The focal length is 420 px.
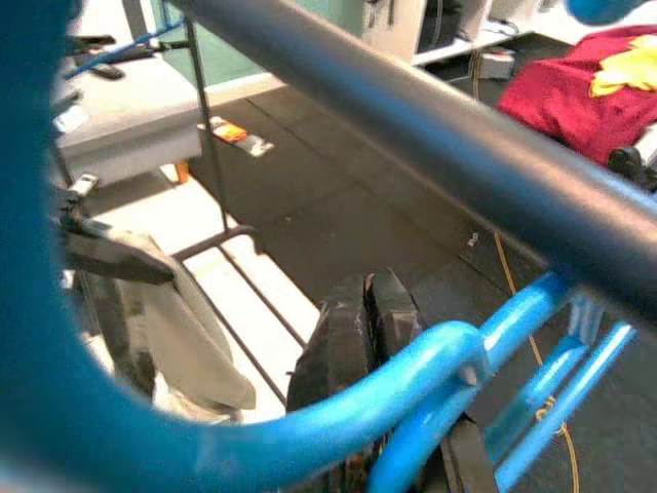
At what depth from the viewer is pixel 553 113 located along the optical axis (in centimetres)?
101.7

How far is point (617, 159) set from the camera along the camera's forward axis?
2.795 feet

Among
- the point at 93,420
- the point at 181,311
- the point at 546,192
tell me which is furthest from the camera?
the point at 181,311

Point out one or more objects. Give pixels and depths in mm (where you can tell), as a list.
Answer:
- rail [431, 143]
- blue tube [411, 379]: 59 mm

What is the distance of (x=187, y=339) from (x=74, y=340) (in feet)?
1.033

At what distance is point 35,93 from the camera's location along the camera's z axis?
0.203ft

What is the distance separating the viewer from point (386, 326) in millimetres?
77

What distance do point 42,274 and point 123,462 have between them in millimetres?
30

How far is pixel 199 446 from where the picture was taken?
0.061 metres

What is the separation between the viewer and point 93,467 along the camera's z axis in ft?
0.195

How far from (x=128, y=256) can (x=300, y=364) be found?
0.246 meters

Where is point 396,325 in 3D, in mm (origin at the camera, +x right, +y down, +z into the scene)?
(13, 15, 77)

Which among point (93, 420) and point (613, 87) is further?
point (613, 87)

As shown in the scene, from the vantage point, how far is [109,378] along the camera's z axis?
0.062 meters

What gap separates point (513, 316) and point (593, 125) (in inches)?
44.09

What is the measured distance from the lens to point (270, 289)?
111.8cm

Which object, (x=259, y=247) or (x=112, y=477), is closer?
(x=112, y=477)

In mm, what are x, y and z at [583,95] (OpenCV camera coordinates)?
(637, -371, 1035)
